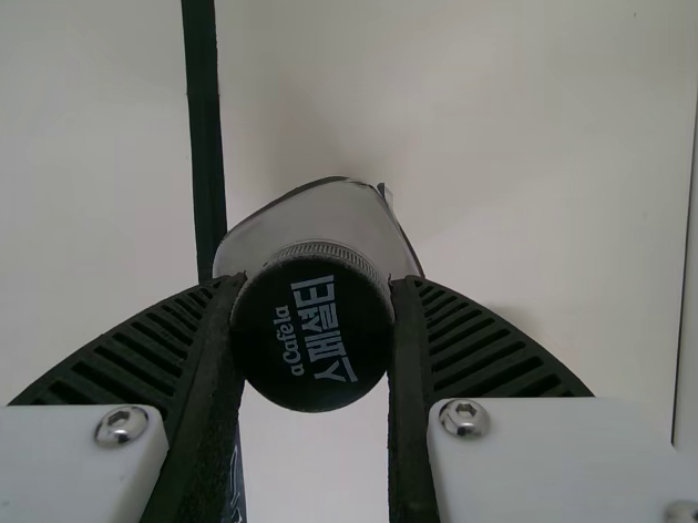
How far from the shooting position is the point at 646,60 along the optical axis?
10.53 inches

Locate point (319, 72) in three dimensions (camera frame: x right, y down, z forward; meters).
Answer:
(-0.018, -0.114, 0.261)

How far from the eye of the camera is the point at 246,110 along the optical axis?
0.263 meters

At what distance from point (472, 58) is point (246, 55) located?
0.137m

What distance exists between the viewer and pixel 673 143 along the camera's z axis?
0.275 m

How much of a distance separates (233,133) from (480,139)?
0.500ft

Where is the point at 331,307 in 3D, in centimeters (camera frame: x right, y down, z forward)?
(-0.4, 1.0, 9.8)

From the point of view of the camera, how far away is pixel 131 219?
0.269 metres

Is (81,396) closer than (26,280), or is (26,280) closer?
(81,396)

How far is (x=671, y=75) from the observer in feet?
0.884

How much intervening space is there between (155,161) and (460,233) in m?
0.195

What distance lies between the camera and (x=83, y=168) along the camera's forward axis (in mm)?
264

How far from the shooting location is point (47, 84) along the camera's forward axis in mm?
257

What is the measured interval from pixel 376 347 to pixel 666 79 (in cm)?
29.0

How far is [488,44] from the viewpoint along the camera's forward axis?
263mm

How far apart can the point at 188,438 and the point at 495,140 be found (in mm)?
256

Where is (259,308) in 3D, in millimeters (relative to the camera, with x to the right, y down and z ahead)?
(-20, 11, 98)

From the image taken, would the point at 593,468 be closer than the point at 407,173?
Yes

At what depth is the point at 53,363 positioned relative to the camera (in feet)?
0.917

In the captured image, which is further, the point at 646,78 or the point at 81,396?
the point at 646,78

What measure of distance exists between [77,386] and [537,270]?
27.0cm
